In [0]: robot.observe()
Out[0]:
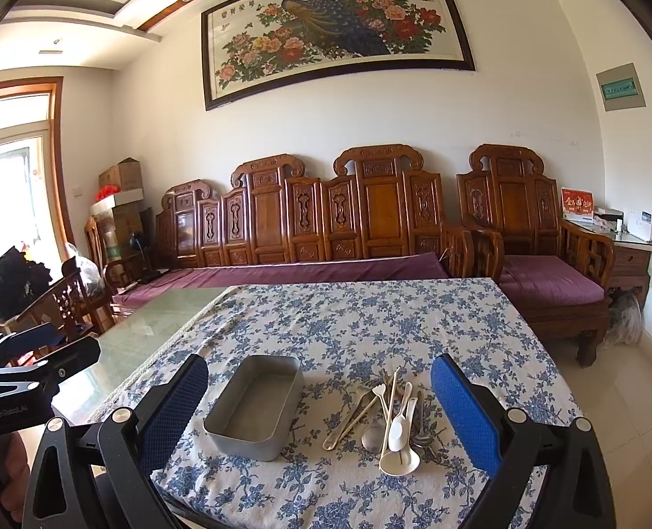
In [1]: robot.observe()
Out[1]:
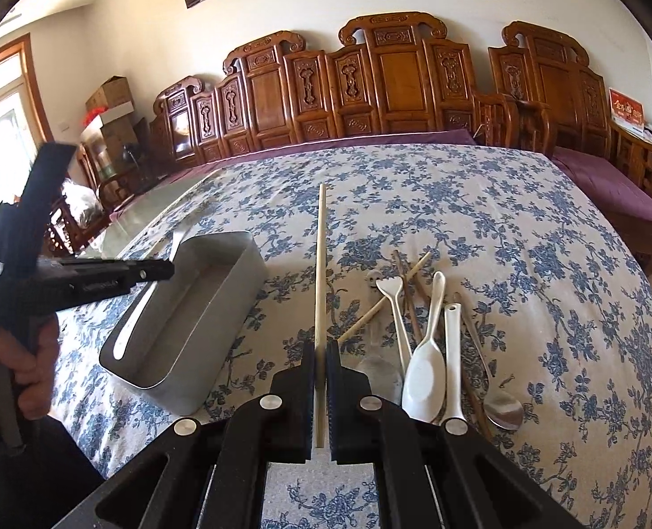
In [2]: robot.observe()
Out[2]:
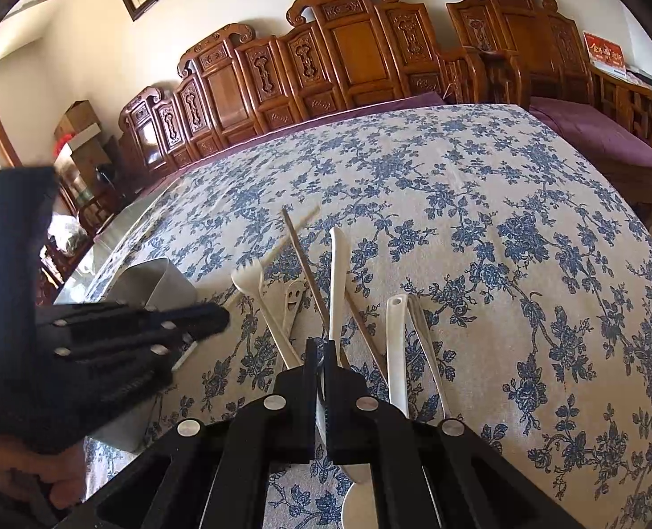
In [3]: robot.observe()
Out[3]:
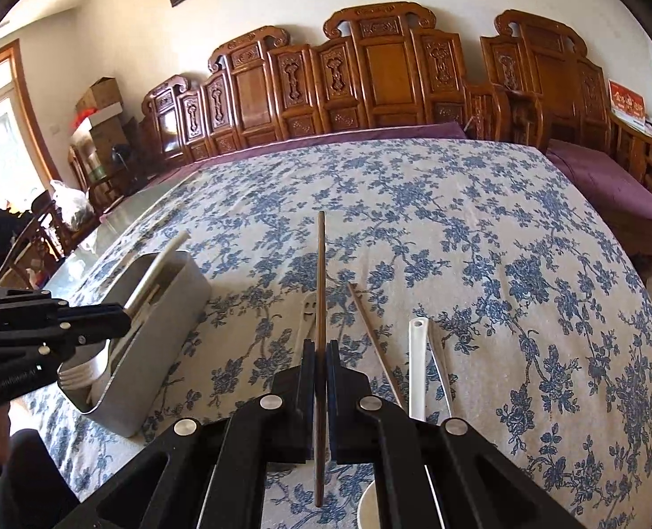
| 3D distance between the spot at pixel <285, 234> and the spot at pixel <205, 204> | 277 mm. |
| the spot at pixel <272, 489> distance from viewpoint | 132 mm. |
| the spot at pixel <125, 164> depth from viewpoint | 1425 mm. |
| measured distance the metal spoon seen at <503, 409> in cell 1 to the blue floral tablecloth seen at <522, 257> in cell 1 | 185 mm. |
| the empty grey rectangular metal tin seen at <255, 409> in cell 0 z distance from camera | 435 mm. |
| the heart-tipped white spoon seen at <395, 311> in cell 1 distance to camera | 229 mm. |
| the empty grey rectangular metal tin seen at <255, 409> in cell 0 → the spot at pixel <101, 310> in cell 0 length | 1952 mm. |
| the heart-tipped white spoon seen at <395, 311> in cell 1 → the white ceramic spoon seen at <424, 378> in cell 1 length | 73 mm. |
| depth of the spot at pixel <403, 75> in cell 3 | 972 mm. |
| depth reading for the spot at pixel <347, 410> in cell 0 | 420 mm. |
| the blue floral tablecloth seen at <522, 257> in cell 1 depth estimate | 258 mm. |
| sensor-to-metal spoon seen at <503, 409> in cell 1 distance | 149 mm. |
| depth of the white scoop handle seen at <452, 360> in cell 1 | 171 mm. |
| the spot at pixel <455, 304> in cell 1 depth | 222 mm. |
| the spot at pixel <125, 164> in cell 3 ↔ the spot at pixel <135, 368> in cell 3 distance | 1906 mm. |
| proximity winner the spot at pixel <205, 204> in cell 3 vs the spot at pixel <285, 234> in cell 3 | The spot at pixel <285, 234> in cell 3. |
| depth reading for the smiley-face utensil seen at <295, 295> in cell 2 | 239 mm. |
